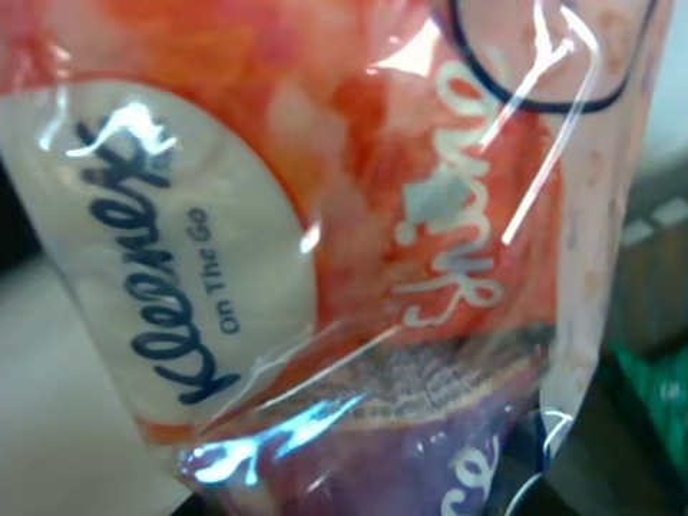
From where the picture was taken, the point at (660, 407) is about 392 mm away.
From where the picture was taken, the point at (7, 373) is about 363 mm away.
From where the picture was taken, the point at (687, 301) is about 435 mm away.
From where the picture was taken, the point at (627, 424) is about 428 mm away.
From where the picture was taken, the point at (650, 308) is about 432 mm away.
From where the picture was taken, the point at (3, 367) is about 362 mm away.
